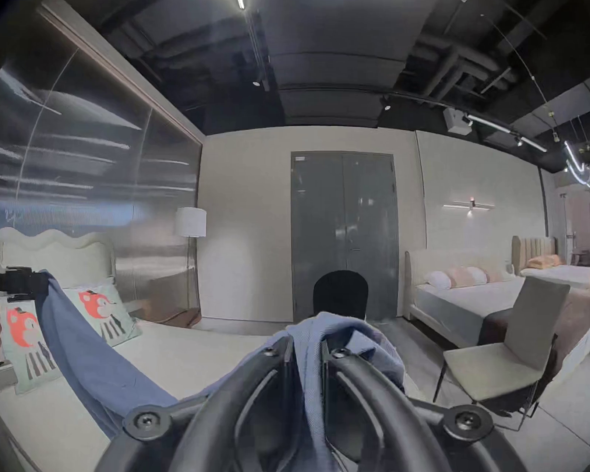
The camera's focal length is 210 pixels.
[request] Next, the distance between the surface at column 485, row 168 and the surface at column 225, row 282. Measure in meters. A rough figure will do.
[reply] Around 4.65 meters, point to point.
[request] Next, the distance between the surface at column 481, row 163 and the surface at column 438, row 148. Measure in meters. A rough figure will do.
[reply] Around 0.98 meters, point to point.
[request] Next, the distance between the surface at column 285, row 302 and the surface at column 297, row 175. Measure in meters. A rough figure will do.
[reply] Around 1.73 meters, point to point.
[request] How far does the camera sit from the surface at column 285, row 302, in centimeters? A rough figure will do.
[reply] Approximately 271 centimeters.
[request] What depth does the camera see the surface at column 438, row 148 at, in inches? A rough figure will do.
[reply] Maybe 102 inches.
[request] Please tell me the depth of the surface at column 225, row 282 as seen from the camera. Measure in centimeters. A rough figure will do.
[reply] The depth is 277 centimeters.
